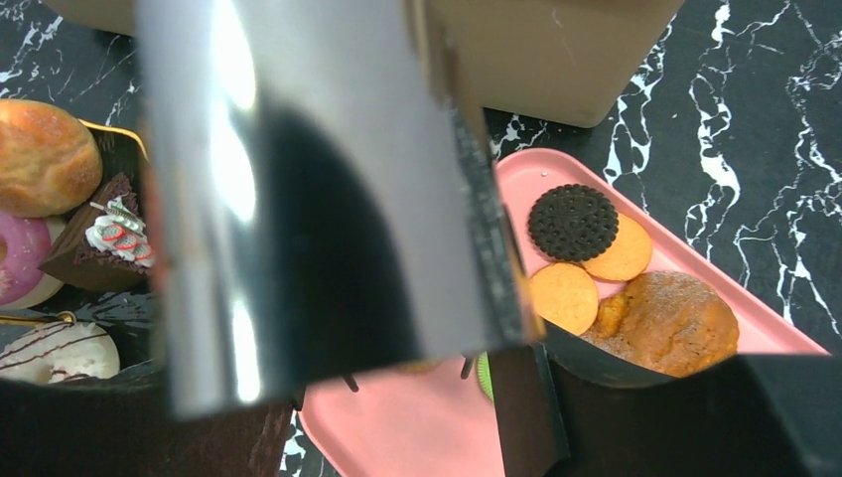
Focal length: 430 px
Q: Drag the dark cookie horizontally toward the nearest side edge of the frame. Which of its sides is at the front, left or right?
A. left
B. right
A: B
Q: Going left to right through the image, is the dark cookie the first of the dark cookie and the brown pastry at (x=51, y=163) you would count?
A. yes
B. no
A: B
Q: Putting the brown pastry into the spot the round golden biscuit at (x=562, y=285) currently occupies means moving it which way in the image, left or right?
A. left
B. right
A: B
